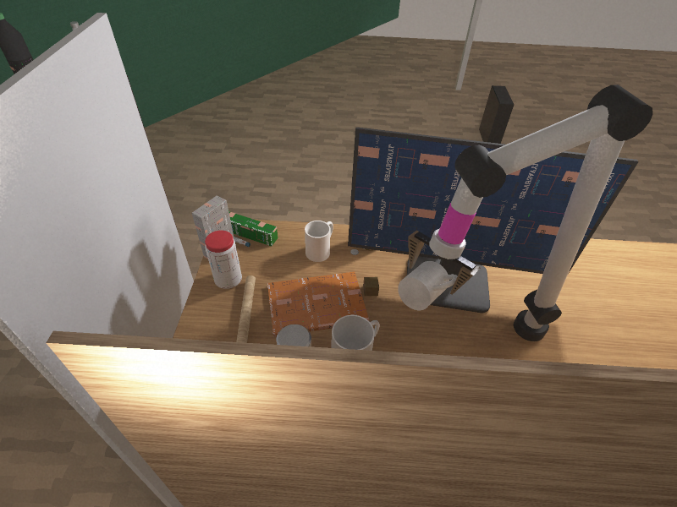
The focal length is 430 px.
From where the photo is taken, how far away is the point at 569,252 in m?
0.84

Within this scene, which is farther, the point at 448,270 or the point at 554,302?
the point at 448,270

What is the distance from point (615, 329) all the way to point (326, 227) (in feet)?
2.58

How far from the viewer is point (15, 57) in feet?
5.55

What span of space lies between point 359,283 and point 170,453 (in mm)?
591

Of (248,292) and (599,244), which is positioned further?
(599,244)

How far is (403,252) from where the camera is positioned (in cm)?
111.3

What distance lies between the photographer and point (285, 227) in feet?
4.30

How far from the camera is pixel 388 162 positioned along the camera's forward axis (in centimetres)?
92.9

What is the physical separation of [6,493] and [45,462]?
146 millimetres

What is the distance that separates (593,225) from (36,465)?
2.11 meters

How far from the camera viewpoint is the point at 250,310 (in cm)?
107.3

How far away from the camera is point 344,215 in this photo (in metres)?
2.81

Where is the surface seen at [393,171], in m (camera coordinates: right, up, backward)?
(0.121, 0.179, -0.944)

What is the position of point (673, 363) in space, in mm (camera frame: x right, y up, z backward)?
(793, -262, -1022)

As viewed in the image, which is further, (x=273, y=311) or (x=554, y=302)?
(x=273, y=311)

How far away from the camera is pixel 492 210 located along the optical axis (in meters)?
0.97
